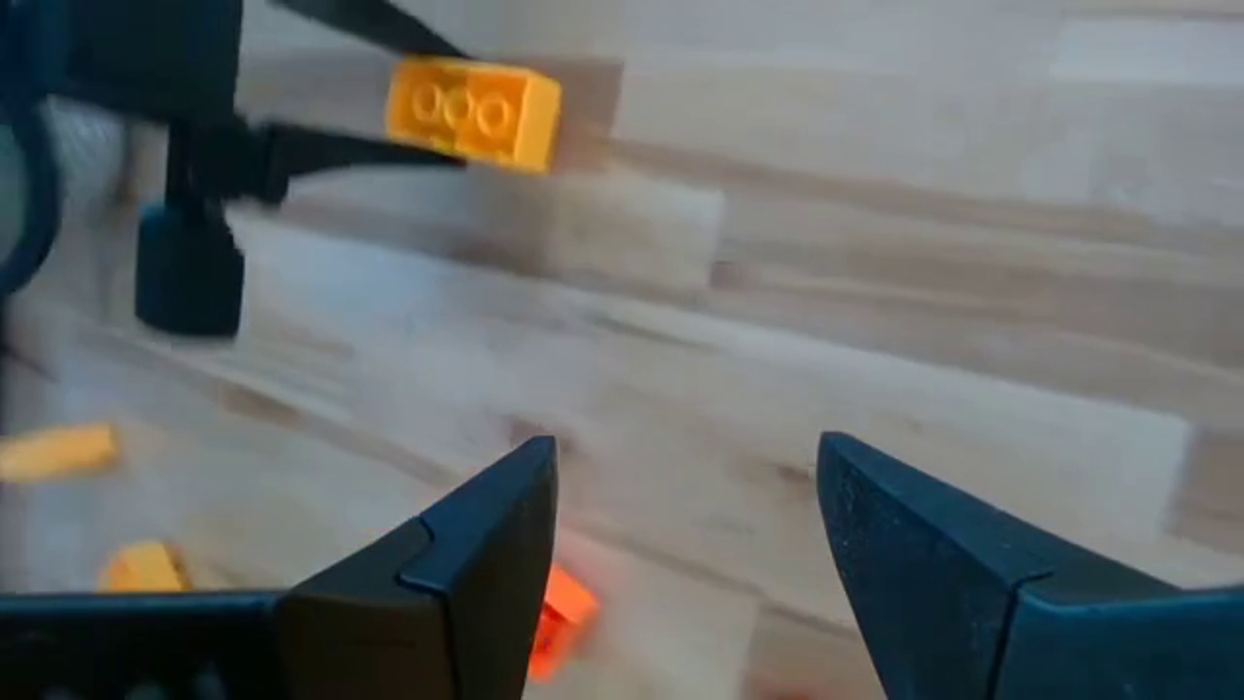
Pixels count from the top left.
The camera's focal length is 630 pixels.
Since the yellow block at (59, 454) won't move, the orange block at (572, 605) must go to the left in the image to meet it.
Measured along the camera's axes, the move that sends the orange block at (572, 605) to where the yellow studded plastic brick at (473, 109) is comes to 33 millimetres left, 181 millimetres up and 20 millimetres back.
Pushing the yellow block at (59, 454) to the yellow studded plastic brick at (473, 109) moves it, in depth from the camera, closer
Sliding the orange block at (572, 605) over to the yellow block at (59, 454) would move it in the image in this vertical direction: up.
